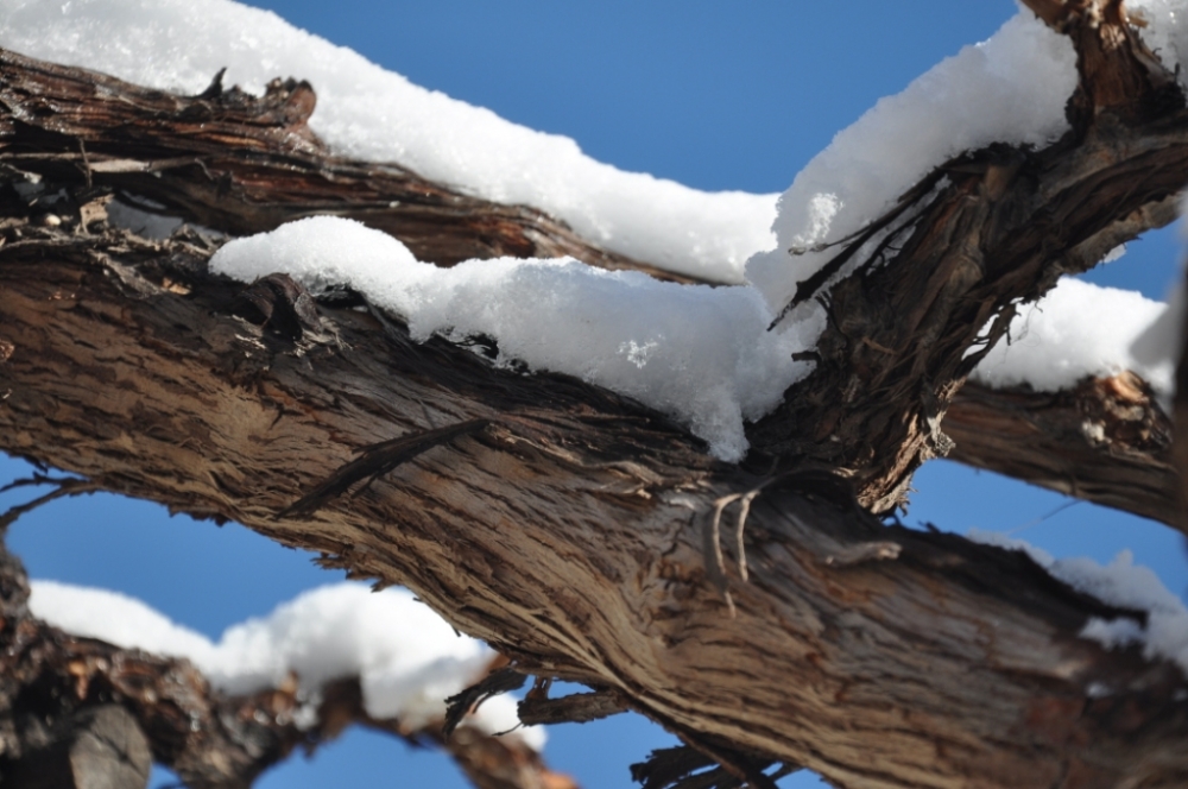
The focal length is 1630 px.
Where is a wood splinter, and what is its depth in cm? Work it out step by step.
Location: (378, 465)
Opposite edges: (273, 517), (490, 420)
Span in the image = √((490 - 273)² + (517 - 420)²) = 238 px
Real span ≈ 6.0 cm
Distance from the camera = focal length × real span / span in the image = 1630 × 6.0 / 238 = 41.1 cm
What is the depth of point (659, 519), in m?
0.384
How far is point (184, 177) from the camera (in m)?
0.516
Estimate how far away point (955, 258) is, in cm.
40.3
